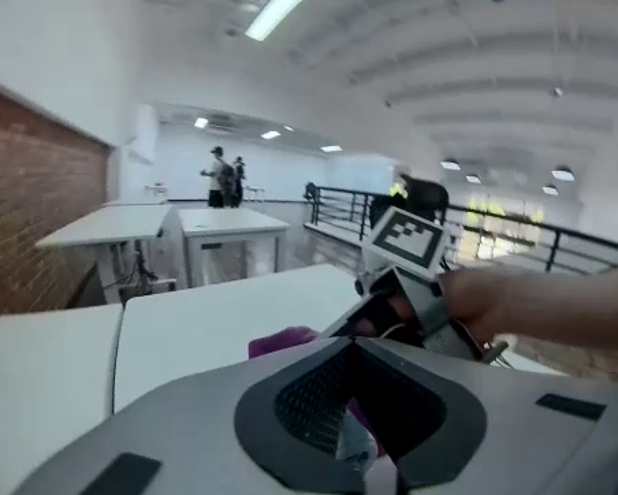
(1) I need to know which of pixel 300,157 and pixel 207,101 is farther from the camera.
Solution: pixel 300,157
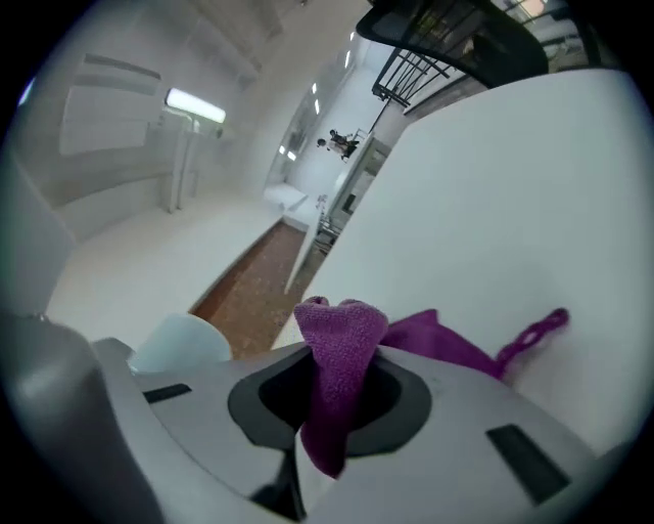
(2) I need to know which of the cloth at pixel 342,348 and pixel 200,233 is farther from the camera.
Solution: pixel 200,233
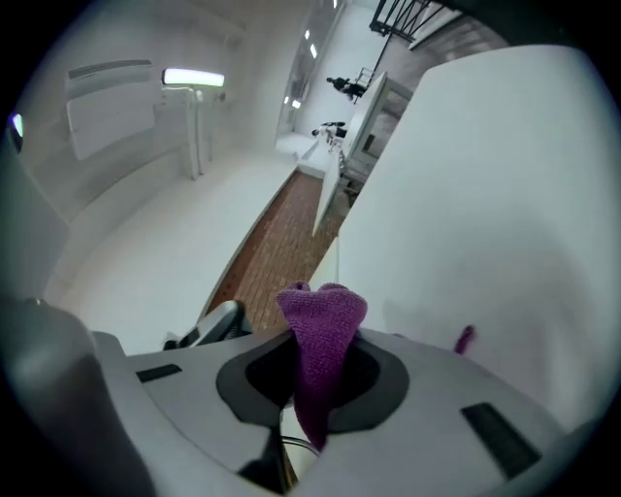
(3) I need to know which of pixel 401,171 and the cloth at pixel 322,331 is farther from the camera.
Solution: pixel 401,171
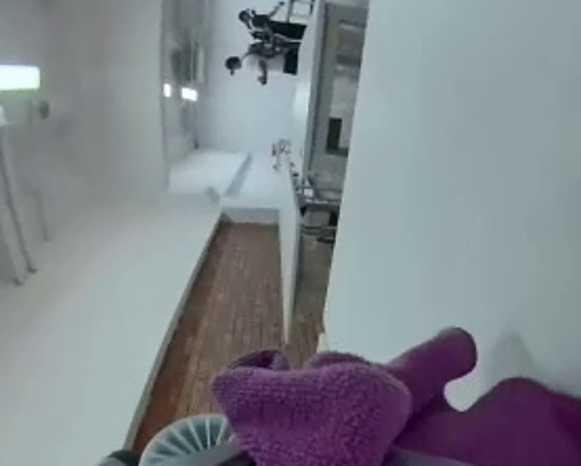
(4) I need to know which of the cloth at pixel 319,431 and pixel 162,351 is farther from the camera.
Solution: pixel 162,351
